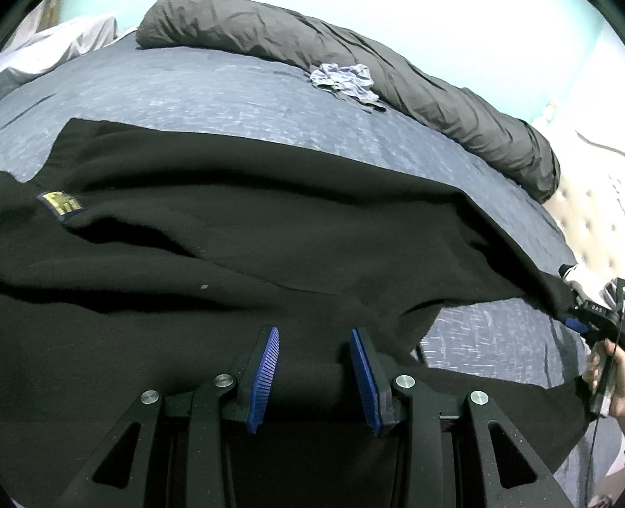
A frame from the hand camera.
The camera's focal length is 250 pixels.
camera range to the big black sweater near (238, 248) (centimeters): 15.0
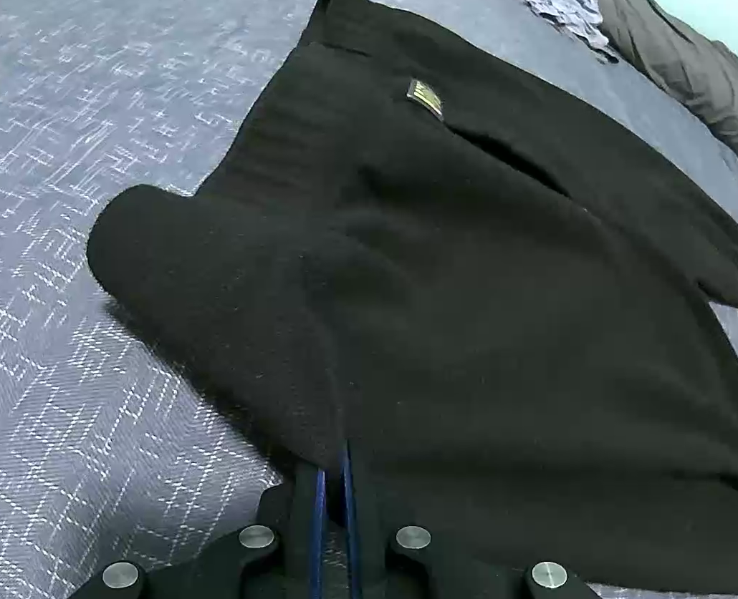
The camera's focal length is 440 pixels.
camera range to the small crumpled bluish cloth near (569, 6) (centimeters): 66.5
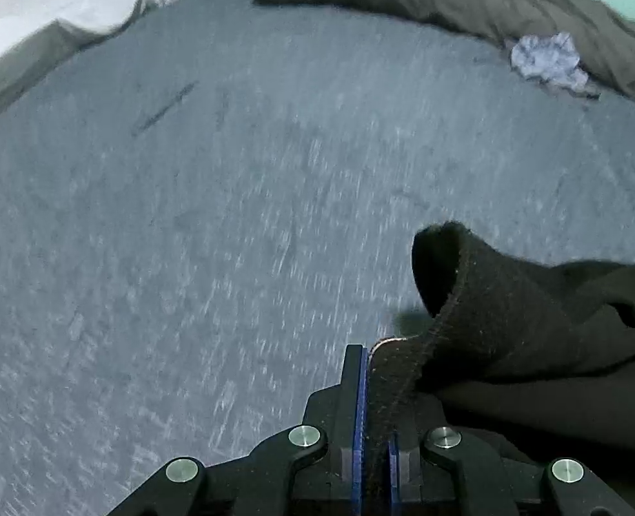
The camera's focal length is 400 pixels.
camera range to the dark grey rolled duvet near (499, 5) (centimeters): 69.4
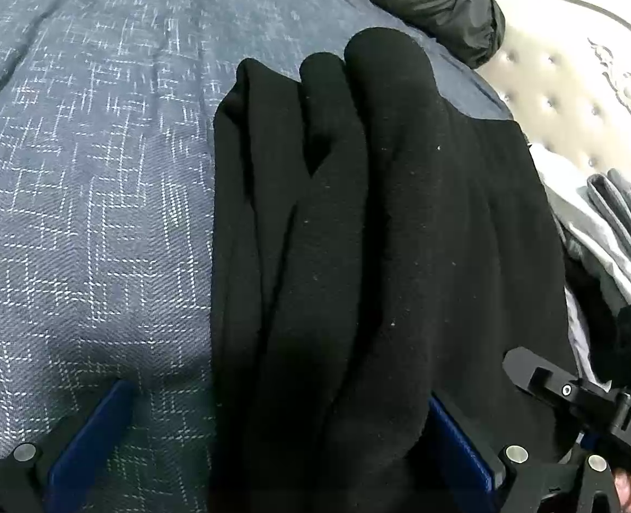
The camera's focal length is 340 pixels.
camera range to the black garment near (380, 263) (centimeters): 9.1
